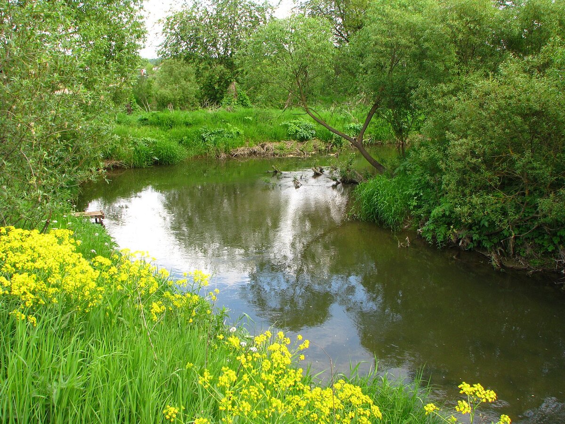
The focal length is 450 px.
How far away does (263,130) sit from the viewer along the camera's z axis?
27844 mm

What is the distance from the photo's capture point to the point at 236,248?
11242 millimetres

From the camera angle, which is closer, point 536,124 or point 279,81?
point 536,124

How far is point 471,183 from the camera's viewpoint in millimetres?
9578

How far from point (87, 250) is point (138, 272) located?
248cm

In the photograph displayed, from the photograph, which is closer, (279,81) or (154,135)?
(279,81)

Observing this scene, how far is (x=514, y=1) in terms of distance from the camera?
1101 centimetres

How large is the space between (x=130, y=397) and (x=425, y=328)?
213 inches

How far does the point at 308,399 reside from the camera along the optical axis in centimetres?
366

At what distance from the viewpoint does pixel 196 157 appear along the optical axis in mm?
25469

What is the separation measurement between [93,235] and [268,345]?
4900mm

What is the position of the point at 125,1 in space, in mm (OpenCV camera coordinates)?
(-4903, -6584, 13953)

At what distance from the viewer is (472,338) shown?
7059 millimetres

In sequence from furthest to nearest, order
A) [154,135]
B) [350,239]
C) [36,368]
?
1. [154,135]
2. [350,239]
3. [36,368]

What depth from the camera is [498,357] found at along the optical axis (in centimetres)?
655

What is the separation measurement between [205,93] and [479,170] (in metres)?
29.5

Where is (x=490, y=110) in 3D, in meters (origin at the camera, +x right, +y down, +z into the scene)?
(4.20, -2.05, 8.98)

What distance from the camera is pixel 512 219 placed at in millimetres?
8984

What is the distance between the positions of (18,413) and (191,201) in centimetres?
1360

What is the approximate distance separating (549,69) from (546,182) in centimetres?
224

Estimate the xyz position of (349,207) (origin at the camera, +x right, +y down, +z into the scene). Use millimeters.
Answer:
(2205, -132, 14742)

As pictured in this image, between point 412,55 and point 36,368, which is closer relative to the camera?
point 36,368

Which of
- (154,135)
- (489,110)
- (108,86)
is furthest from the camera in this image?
(154,135)
